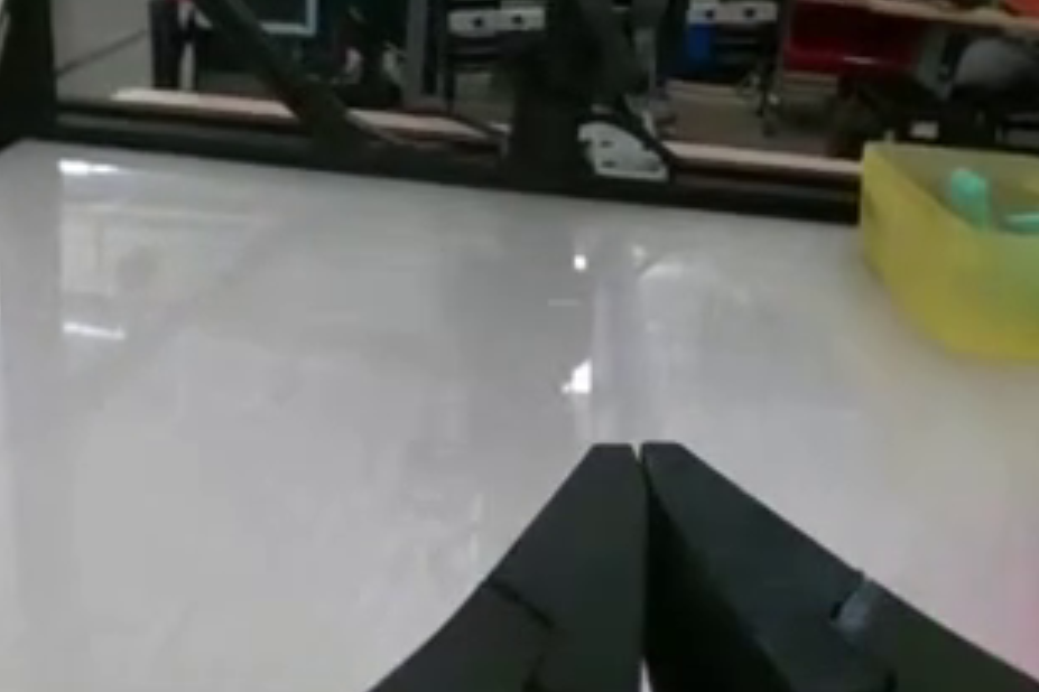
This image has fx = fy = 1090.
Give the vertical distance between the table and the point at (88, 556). about 0 millimetres
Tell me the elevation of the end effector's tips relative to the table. about 169 millimetres
